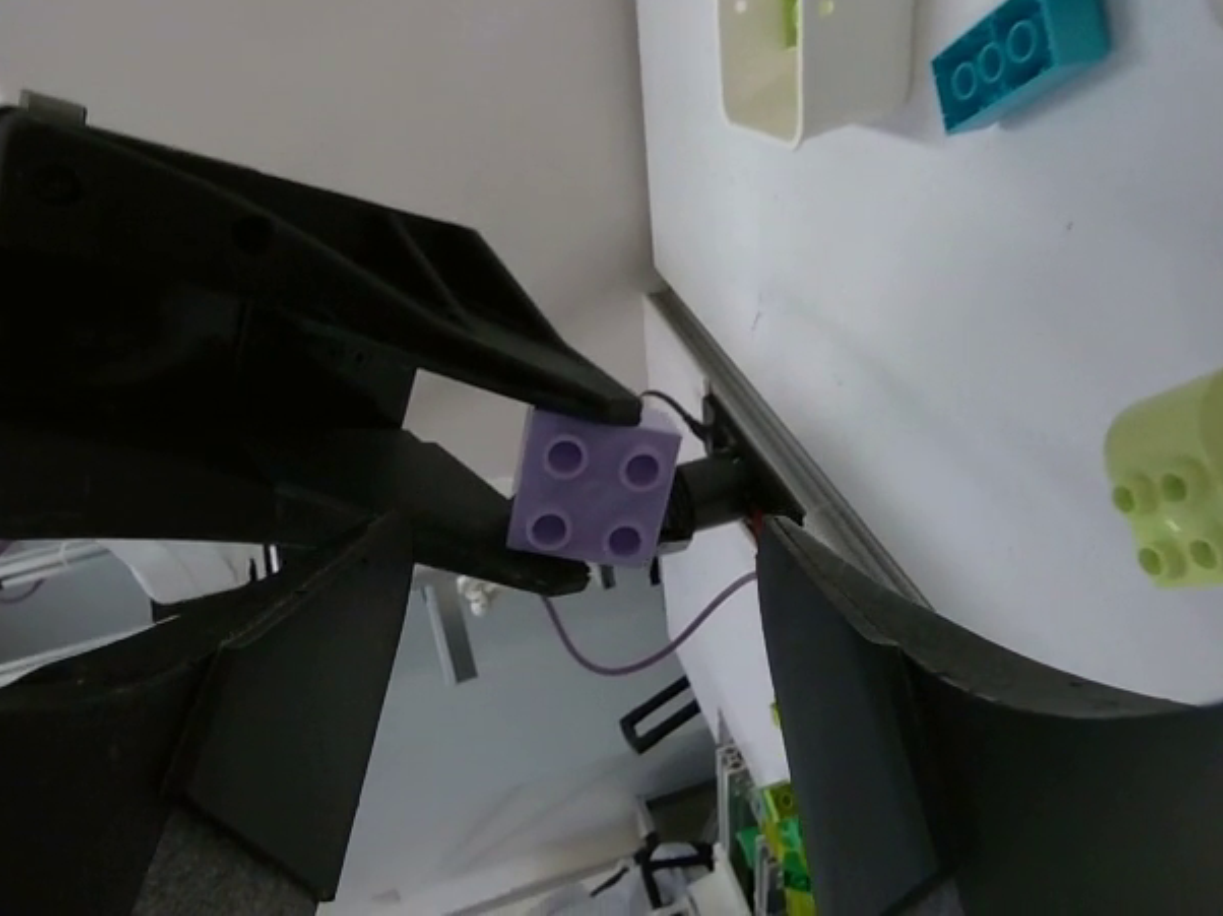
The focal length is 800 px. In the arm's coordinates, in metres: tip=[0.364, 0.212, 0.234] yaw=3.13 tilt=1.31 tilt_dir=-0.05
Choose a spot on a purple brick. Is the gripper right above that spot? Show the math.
Purple brick: pixel (592, 494)
Spot straight below the gripper: right of the picture
Offset right in the picture ≈ -0.012 m
Offset up in the picture ≈ -0.008 m
Picture right, in the arm's axes = (cos(yaw), sin(yaw)) = (cos(3.13), sin(3.13)) = (-1.000, 0.012)
Picture up, in the arm's axes = (-sin(yaw), cos(yaw)) = (-0.012, -1.000)
Move = offset right · picture right + offset up · picture up = -0.012 · (-1.000, 0.012) + (-0.008) · (-0.012, -1.000) = (0.012, 0.008) m
New position = tip + move = (0.364, 0.212) + (0.012, 0.008) = (0.376, 0.220) m
Distance to move = √(0.012² + 0.008²) = 0.014 m
Lined up (within 0.02 m)? 0.014 < 0.02, so yes
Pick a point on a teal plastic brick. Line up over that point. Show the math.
Teal plastic brick: pixel (1045, 33)
Spot straight below the gripper: right of the picture
Offset right in the picture ≈ -0.145 m
Offset up in the picture ≈ 0.014 m
Picture right, in the arm's axes = (cos(yaw), sin(yaw)) = (cos(3.13), sin(3.13)) = (-1.000, 0.012)
Picture up, in the arm's axes = (-sin(yaw), cos(yaw)) = (-0.012, -1.000)
Move = offset right · picture right + offset up · picture up = -0.145 · (-1.000, 0.012) + 0.014 · (-0.012, -1.000) = (0.145, -0.016) m
New position = tip + move = (0.364, 0.212) + (0.145, -0.016) = (0.509, 0.196) m
Distance to move = √(0.145² + (-0.016)²) = 0.146 m
Lined up before the move (within 0.02 m)? 0.146 ≥ 0.02, so no
